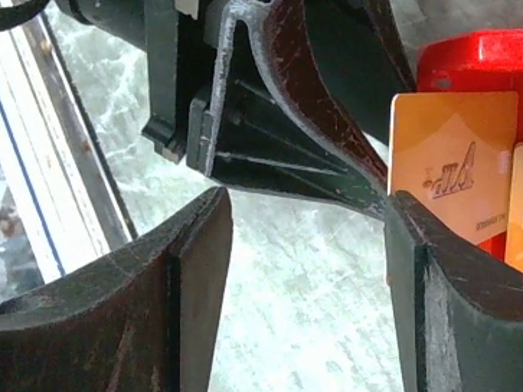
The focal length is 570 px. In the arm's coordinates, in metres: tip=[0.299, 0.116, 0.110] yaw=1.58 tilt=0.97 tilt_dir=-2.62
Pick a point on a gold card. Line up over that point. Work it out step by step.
Gold card: pixel (451, 143)
Going straight down, the gripper lands at: (466, 157)
Gap right in the image ≈ 0.014 m (as if seen from straight overhead; perspective puts the point's pixel left of the landing spot)
Gap up in the image ≈ 0.011 m
Image right, in the arm's axes = (cos(yaw), sin(yaw)) = (cos(1.58), sin(1.58)) = (-0.009, 1.000)
Image up, in the arm's axes = (-sin(yaw), cos(yaw)) = (-1.000, -0.009)
Move = gap right * image right + gap up * image up = 0.014 * (-0.009, 1.000) + 0.011 * (-1.000, -0.009) = (-0.011, 0.014) m
New position = tip + move = (0.299, 0.116) + (-0.011, 0.014) = (0.288, 0.130) m
Length of the move = sqrt((-0.011)^2 + 0.014^2) = 0.018 m
Already lined up (within 0.02 m)? 0.018 < 0.02, so yes
